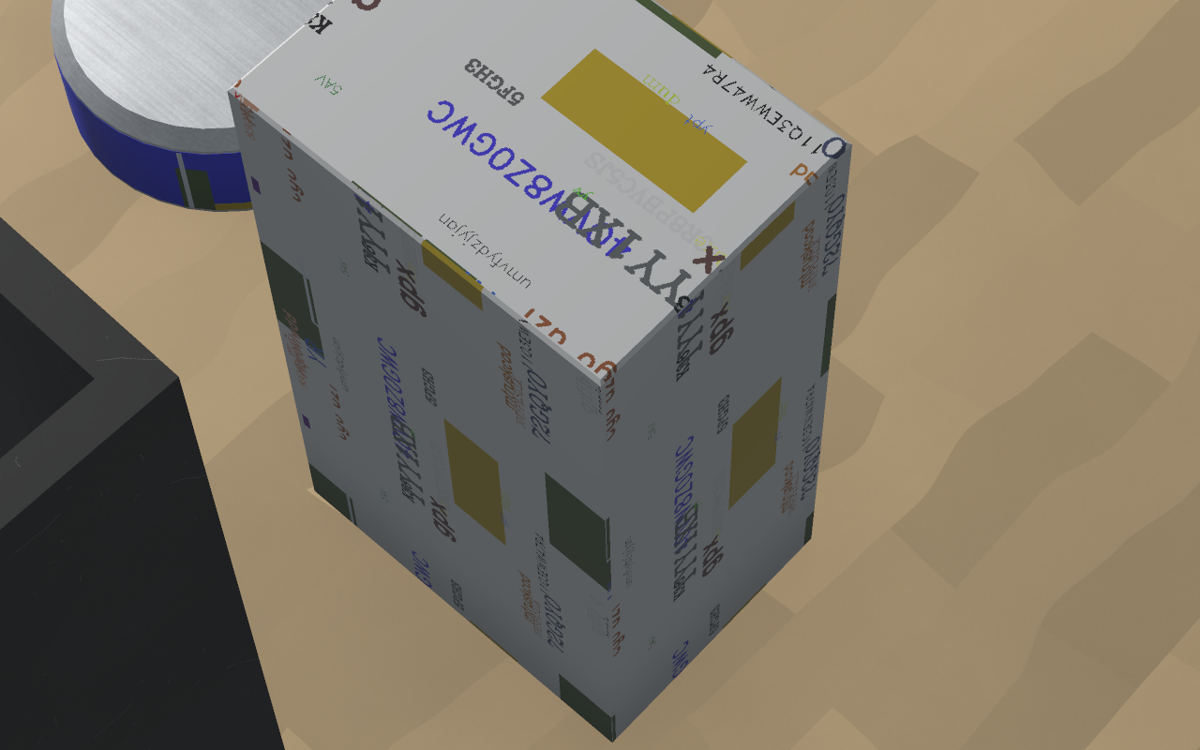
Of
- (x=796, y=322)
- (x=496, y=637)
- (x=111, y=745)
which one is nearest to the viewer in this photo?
(x=111, y=745)

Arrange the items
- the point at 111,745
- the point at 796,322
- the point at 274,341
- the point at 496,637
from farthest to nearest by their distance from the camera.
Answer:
the point at 274,341, the point at 496,637, the point at 796,322, the point at 111,745

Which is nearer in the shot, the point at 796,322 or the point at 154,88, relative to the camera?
the point at 796,322

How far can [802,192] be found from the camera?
55.1 cm

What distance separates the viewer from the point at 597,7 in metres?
0.57

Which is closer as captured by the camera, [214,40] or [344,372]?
[344,372]

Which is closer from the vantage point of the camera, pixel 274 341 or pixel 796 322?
pixel 796 322

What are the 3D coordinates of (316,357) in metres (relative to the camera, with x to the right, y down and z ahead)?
(-0.060, -0.004, 0.637)

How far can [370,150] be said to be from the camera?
0.56 m

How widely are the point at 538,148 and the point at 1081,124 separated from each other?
242 mm

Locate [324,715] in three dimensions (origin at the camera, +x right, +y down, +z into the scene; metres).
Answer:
(-0.063, 0.078, 0.682)

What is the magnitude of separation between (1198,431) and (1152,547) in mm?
34

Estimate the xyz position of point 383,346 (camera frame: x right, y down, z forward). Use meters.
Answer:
(-0.043, -0.006, 0.601)

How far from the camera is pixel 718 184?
55.1 cm

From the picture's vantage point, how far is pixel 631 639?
0.64 metres

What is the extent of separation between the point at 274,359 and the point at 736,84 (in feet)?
0.66

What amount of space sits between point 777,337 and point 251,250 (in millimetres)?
196

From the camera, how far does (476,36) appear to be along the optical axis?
568 mm

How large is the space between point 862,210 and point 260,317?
0.496 feet

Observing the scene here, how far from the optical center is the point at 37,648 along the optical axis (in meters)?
0.50

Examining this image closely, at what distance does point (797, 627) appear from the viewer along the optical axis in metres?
0.69

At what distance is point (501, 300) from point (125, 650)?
0.09 metres

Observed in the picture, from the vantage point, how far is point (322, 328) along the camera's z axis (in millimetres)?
621
